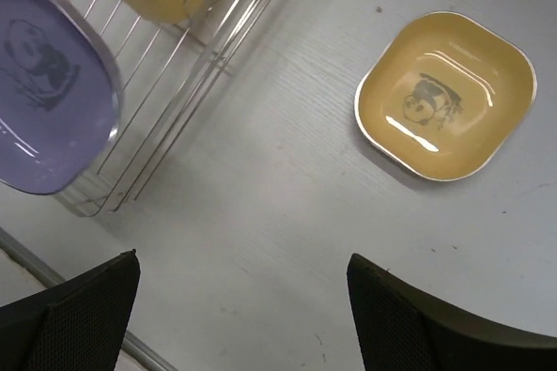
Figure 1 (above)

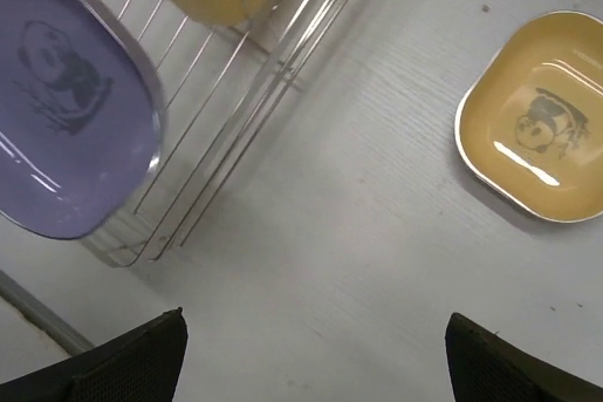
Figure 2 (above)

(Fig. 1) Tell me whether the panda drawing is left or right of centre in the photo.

right

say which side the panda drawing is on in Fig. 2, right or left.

right

